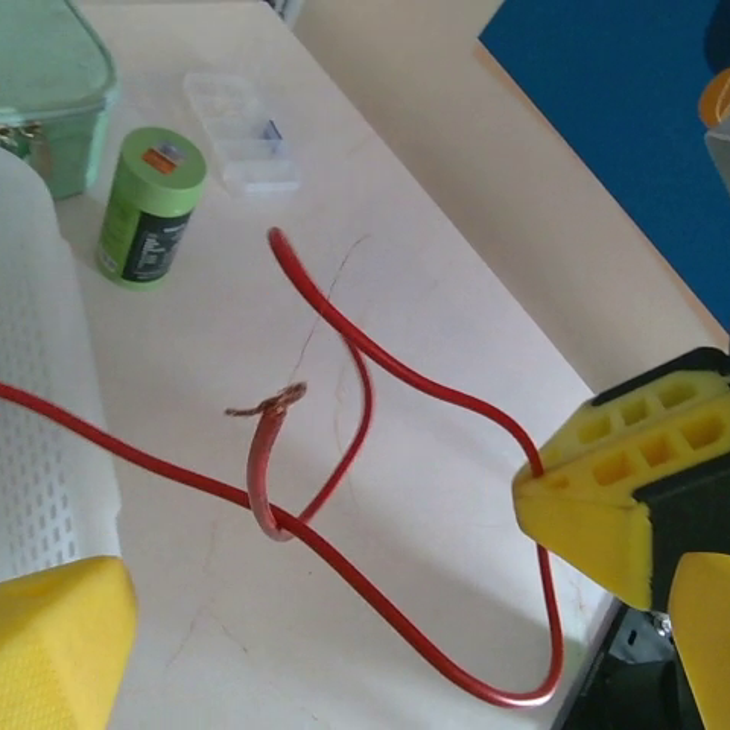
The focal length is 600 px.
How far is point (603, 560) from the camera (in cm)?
14.9
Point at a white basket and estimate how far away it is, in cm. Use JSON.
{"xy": [31, 501], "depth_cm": 26.4}
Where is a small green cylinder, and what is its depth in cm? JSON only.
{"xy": [158, 178], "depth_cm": 34.3}
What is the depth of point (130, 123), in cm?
48.7
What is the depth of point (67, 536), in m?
0.240
